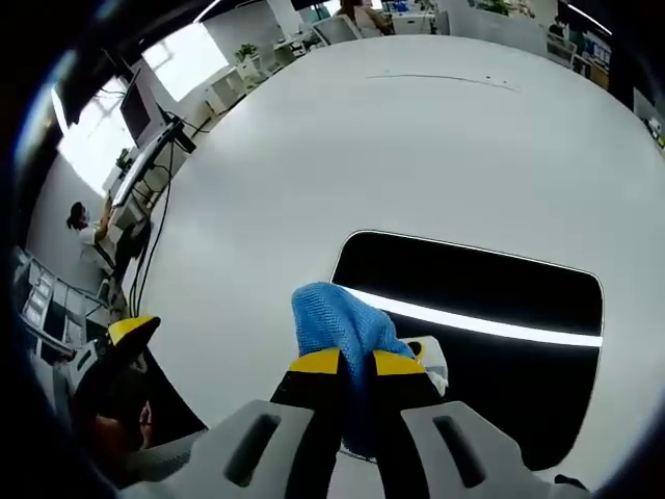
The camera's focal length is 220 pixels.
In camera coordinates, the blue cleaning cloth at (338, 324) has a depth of 10 cm.
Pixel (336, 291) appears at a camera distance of 12 cm.
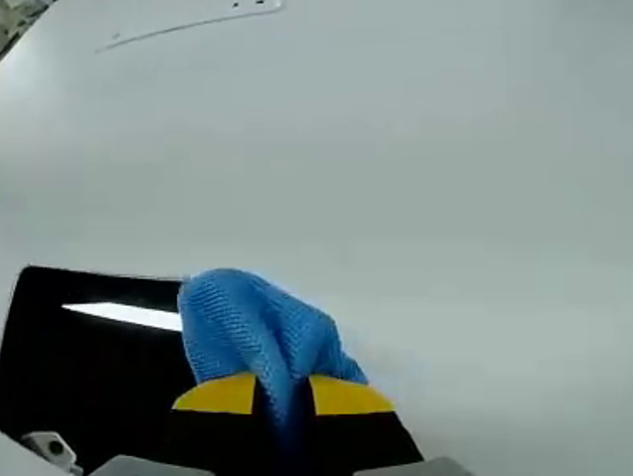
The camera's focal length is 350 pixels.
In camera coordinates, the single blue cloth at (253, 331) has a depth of 10 cm.
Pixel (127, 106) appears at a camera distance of 30 cm.
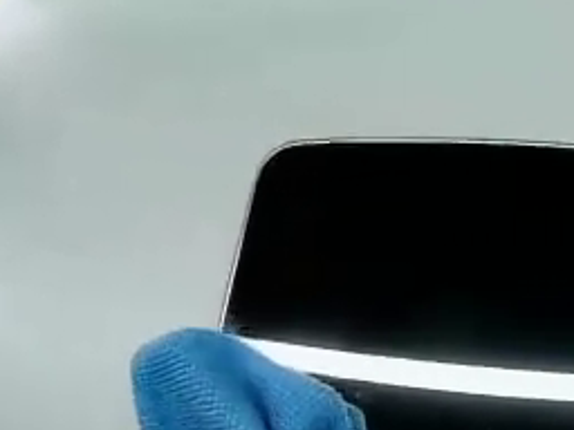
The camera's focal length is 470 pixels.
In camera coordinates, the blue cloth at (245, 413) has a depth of 10 cm.
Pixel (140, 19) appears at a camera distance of 30 cm.
